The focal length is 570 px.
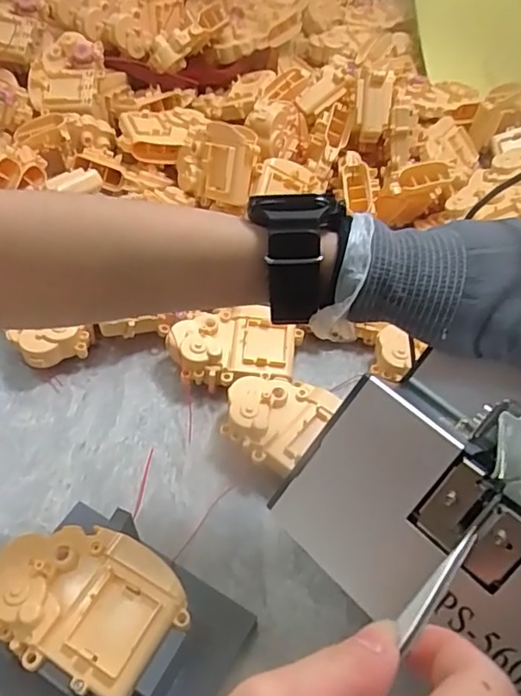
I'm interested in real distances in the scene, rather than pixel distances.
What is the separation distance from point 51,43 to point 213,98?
18.3cm

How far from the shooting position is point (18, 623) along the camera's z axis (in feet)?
0.926

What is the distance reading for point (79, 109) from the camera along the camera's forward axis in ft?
1.882

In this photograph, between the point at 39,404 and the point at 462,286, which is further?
the point at 39,404

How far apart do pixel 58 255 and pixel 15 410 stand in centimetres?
23.2

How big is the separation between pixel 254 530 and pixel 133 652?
0.123m

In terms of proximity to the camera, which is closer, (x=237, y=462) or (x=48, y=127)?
(x=237, y=462)

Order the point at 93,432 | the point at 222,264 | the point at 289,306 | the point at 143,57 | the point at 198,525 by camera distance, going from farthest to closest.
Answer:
the point at 143,57
the point at 93,432
the point at 198,525
the point at 289,306
the point at 222,264

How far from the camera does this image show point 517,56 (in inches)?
36.84

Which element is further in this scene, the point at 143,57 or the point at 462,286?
the point at 143,57

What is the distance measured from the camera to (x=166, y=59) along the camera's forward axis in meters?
0.607

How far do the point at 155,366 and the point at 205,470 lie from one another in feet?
0.341

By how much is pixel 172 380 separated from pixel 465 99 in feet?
1.523

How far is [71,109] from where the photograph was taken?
0.573 metres

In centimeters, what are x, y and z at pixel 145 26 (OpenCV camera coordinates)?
(-12.6, -35.0, 61.6)

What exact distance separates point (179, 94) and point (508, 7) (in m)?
0.569

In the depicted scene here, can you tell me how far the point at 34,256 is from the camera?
0.241m

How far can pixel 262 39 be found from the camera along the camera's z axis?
2.086ft

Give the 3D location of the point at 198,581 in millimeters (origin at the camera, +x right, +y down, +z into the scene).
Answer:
(-38, 144, 351)

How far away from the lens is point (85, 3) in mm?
607

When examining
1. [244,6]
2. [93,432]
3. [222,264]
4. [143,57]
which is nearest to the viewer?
[222,264]

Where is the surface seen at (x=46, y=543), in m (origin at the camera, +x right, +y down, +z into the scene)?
(-0.117, 0.107, 0.307)

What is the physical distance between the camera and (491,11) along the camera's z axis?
2.868ft
